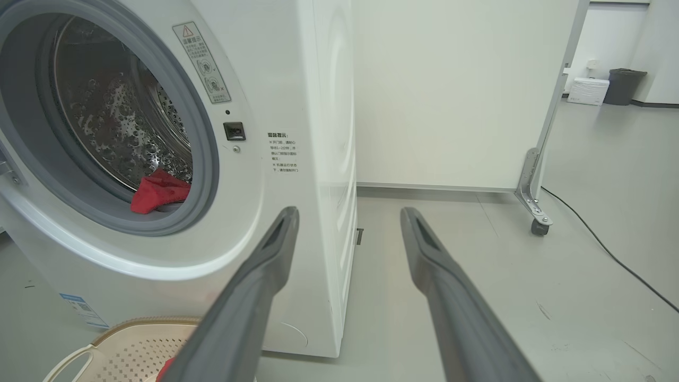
The estimated depth of the spot at pixel [63, 42] from the camera is thirty-five centimetres.
The estimated depth of the spot at pixel [249, 42] from the camera is twenty-four centimetres.
The estimated depth of the spot at pixel [380, 332] from the camera is fifty-eight centimetres.
The estimated depth of the spot at pixel [421, 107] from the camera is eighty-five centimetres.
